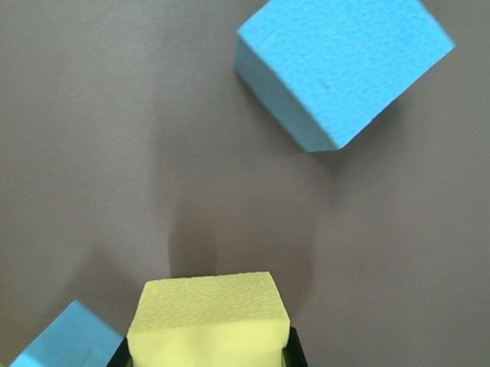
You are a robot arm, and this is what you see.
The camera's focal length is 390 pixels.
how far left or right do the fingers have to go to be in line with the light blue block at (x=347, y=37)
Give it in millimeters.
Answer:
right by 52
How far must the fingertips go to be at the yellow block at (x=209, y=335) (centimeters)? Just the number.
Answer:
3.9
